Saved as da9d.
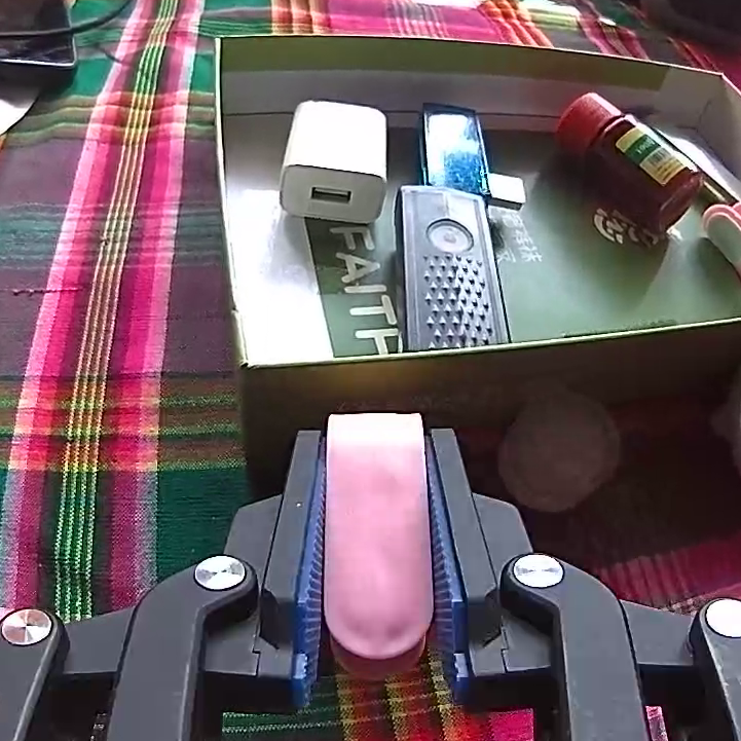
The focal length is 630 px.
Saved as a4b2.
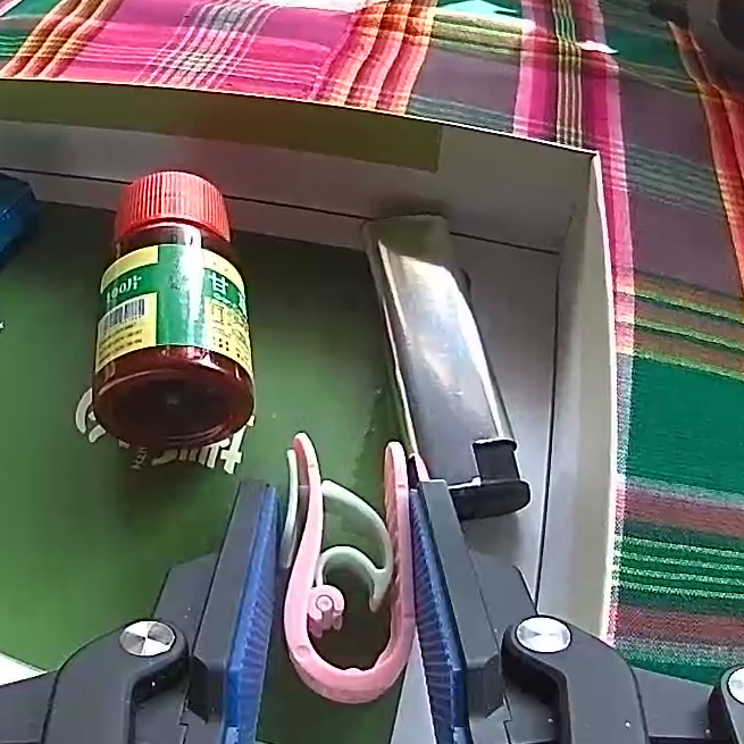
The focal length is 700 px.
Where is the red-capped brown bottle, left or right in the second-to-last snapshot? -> right
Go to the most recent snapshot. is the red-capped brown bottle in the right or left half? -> left
